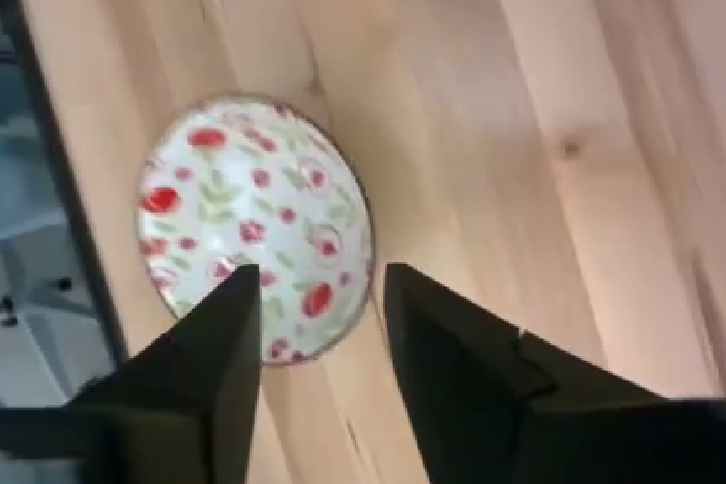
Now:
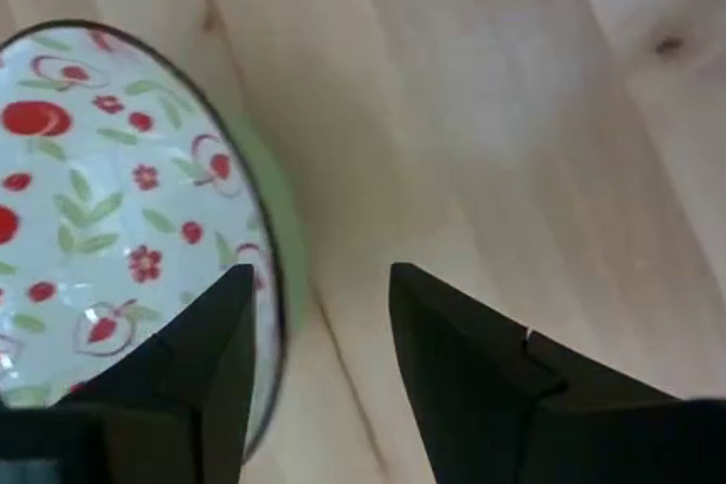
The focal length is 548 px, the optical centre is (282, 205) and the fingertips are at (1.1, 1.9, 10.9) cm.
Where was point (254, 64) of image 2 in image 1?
[342, 119]
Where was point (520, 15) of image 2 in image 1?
[499, 114]
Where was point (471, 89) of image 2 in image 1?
[469, 153]
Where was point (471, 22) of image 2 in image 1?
[473, 116]
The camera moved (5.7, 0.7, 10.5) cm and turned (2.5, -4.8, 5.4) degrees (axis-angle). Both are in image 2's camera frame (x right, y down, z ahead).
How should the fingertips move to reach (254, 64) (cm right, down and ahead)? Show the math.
Match in image 1: (342, 119)
Lens distortion: small
With the camera's turn undone = (342, 119) rotated by (-2.5, 4.8, -5.4) degrees = (381, 135)
Disparity in x = 381 − 254 = 127 px
Pixels from centre = 381 − 282 = 99 px
Depth = (focal length × move right − pixels from centre × move ahead) / disparity = (548 × 5.7 − 99 × 10.5) / 127 = (3123.6 − 1039.5) / 127 = 2084.1 / 127 = 16.4 cm
Right of the camera = (x − centre x) × depth / focal length = (254 − 282) × 16.4 / 548 = -0.8 cm
Down from the camera = (y − centre y) × depth / focal length = (64 − 205) × 16.4 / 548 = -4.2 cm
Offset = (right, down, depth) − fingertips = (-0.8, -4.2, 16.4) − (1.1, 1.9, 10.9) = (-1.9, -6.1, 5.5) cm
Between the fingers? no
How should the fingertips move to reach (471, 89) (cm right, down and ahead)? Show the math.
Match in image 1: (469, 153)
Lens distortion: small
With the camera's turn undone = (469, 153) rotated by (-2.5, 4.8, -5.4) degrees = (516, 156)
Disparity in y = 156 − 89 = 67 px
Pixels from centre = 156 − 205 = -49 px
Depth = (focal length × move down − pixels from centre × move ahead) / disparity = (548 × 0.7 − (-49) × 10.5) / 67 = (383.6 − (-514.5)) / 67 = 898.1 / 67 = 13.4 cm
Right of the camera = (x − centre x) × depth / focal length = (471 − 282) × 13.4 / 548 = 4.6 cm
Down from the camera = (y − centre y) × depth / focal length = (89 − 205) × 13.4 / 548 = -2.8 cm
Offset = (right, down, depth) − fingertips = (4.6, -2.8, 13.4) − (1.1, 1.9, 10.9) = (3.5, -4.7, 2.5) cm
Between the fingers? no
